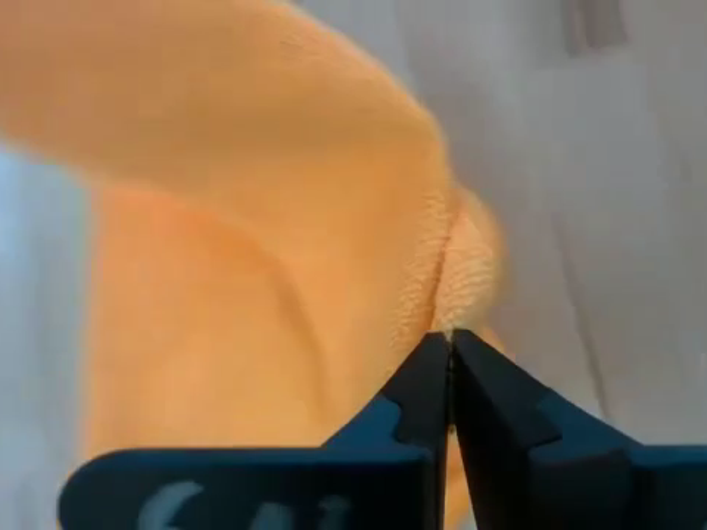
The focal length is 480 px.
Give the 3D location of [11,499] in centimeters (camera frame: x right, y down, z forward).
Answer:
(-18.2, 12.6, 27.2)

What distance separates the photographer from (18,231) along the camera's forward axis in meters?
0.28

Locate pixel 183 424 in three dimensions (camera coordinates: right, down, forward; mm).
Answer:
(-78, 74, 229)

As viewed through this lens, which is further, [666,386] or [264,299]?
[264,299]

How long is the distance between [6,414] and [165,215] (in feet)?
0.49

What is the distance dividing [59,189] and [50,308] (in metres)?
0.07

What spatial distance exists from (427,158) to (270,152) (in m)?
0.07

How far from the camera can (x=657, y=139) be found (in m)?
0.16

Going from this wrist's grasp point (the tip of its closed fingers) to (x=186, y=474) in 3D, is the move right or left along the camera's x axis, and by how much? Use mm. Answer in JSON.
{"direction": "left", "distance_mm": 34}

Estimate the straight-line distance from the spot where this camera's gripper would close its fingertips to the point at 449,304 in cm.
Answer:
2.4

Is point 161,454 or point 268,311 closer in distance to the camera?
point 161,454

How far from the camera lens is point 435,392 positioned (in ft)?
0.24

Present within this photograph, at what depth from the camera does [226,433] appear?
219mm

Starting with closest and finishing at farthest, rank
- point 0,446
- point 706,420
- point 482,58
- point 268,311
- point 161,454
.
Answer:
point 161,454 < point 706,420 < point 482,58 < point 268,311 < point 0,446

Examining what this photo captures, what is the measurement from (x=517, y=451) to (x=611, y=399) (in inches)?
4.99

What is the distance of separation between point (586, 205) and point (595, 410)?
7.5 cm

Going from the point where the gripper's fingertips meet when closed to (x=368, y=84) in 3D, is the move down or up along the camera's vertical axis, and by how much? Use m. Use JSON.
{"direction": "up", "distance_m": 0.079}

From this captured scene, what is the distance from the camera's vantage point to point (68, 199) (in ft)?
0.89

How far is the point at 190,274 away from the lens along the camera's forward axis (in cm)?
23.3

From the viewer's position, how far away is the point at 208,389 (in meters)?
0.23

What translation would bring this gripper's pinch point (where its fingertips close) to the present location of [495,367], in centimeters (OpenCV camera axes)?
(0.4, -0.2, -2.5)

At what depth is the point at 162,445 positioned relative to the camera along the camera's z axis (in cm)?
23.2

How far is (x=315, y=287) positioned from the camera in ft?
0.66

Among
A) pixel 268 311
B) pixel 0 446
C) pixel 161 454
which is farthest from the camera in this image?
pixel 0 446

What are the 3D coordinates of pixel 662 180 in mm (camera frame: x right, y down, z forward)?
(110, -30, 159)

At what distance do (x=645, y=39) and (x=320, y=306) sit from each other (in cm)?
16.1

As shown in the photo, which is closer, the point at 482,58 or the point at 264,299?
the point at 482,58
